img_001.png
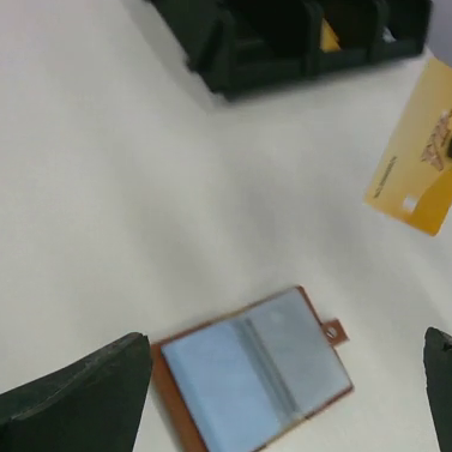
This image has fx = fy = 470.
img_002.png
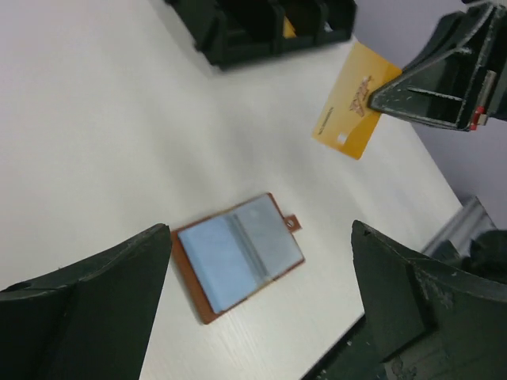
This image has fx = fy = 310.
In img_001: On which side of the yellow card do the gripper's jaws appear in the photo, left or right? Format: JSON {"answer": "left"}
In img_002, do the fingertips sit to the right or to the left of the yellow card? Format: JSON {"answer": "left"}
